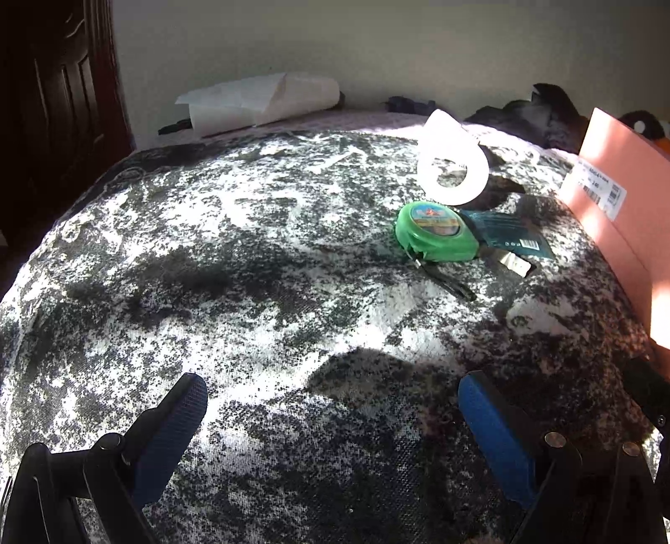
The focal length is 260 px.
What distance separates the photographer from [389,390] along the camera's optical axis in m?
0.136

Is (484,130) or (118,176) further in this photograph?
(484,130)

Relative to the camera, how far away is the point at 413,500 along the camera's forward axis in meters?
0.099

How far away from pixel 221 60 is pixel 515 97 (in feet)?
2.057

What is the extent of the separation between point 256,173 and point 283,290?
0.154 m

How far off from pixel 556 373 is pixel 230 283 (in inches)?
8.33

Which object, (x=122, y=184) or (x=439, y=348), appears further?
(x=122, y=184)

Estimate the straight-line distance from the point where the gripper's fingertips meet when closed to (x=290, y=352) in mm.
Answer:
28

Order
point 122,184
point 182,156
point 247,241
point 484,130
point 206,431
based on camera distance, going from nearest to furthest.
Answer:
point 206,431 < point 247,241 < point 122,184 < point 182,156 < point 484,130

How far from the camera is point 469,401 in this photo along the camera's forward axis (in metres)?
0.094

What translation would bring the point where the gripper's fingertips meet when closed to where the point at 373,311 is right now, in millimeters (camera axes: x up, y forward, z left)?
(18, 38, -24)

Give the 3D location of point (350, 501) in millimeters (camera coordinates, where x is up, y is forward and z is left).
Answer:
(-92, 100, -8)

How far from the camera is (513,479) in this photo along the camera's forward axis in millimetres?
57

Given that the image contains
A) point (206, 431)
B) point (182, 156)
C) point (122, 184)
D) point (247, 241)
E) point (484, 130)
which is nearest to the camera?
point (206, 431)

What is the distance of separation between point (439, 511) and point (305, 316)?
12.3cm

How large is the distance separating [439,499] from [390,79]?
63.1 centimetres

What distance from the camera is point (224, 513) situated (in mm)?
92

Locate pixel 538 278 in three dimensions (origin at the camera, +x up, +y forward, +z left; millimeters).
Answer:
(2, 192, -161)

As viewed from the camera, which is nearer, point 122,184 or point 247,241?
point 247,241

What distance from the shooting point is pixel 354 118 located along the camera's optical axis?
1.355 ft

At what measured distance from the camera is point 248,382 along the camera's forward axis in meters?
0.136

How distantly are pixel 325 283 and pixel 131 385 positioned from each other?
0.130 metres

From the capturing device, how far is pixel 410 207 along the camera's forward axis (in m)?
0.218

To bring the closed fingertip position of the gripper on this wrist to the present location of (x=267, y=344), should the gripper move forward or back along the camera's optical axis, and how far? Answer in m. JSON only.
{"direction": "forward", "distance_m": 0.021}

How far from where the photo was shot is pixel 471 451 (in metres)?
0.113

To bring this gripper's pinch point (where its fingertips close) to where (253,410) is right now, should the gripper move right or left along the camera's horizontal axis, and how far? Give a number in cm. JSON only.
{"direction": "left", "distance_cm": 3.7}

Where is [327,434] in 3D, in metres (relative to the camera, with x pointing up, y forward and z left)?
(-0.068, 0.121, 0.002)
